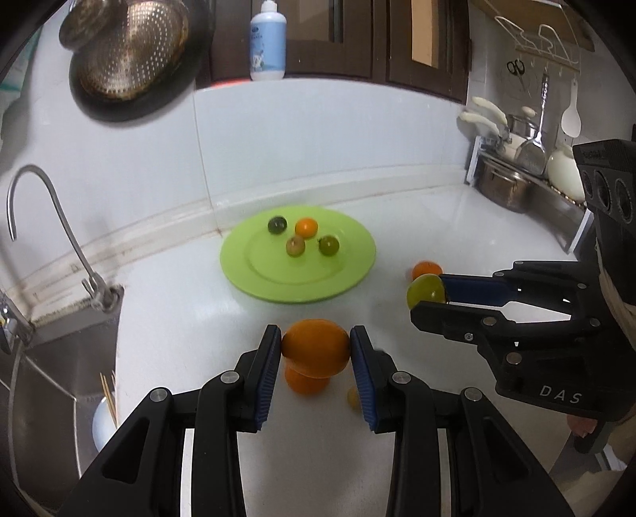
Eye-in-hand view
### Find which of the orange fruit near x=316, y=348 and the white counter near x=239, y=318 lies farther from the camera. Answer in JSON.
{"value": "white counter"}

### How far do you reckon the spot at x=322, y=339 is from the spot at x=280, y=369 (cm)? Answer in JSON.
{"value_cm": 13.0}

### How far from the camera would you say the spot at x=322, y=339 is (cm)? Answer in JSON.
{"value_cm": 11.1}

